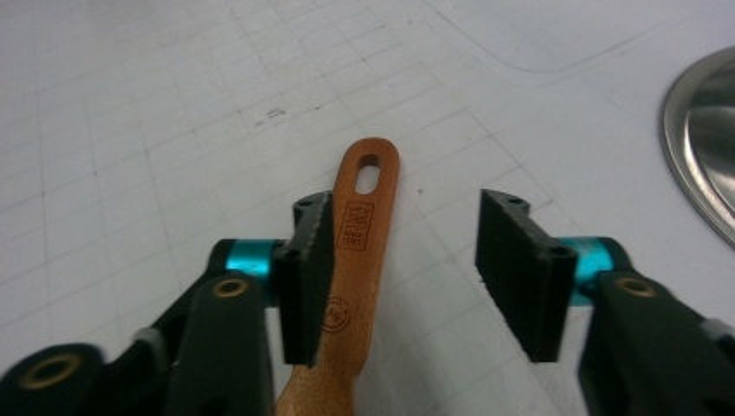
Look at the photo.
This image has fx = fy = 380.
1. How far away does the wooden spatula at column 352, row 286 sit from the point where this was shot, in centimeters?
roughly 12.5 centimeters
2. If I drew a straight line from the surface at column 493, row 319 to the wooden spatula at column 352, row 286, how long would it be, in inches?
roughly 1.9 inches
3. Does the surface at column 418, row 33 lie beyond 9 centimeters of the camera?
yes
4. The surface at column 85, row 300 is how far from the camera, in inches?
roughly 5.6 inches
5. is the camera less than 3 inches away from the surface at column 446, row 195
no
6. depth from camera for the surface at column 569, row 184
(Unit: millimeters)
roughly 151 millimeters
